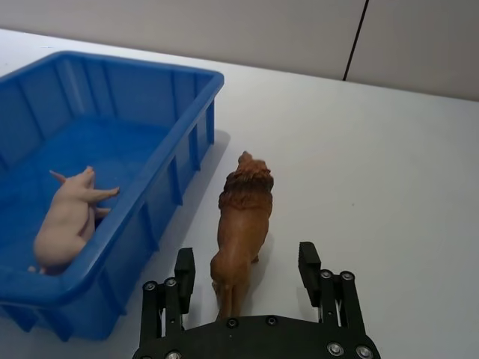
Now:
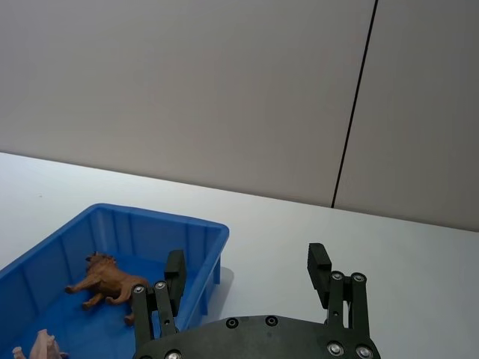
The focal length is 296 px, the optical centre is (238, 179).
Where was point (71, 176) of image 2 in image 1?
[42, 46]
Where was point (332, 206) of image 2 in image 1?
[344, 78]
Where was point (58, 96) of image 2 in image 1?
out of view
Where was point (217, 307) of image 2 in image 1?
[210, 167]
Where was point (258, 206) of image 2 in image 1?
[259, 78]
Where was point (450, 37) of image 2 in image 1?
out of view
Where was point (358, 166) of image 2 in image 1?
[382, 25]
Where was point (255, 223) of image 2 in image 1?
[255, 93]
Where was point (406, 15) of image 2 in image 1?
out of view
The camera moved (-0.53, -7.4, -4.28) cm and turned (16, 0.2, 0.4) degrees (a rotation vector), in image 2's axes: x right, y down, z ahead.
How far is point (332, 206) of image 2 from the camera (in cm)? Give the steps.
Same point in image 1: (344, 78)
Lens distortion: small
Without the rotation = (344, 78) rotated by (-16, -0.2, -0.4) degrees = (337, 164)
Parallax in y = 164 - 206 = -42 px
Pixels from centre = 164 - 179 = -15 px
Depth = (focal length · move down - pixels from centre · move ahead) / parallax = (296 · (-7.4) - (-15) · (-4.28)) / (-42) = (-2190.4 - 64.2) / (-42) = -2254.6 / (-42) = 53.7 cm
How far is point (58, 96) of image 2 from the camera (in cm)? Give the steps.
Same point in image 1: out of view, so can't triangulate
Estimated depth ≈ 57.9 cm
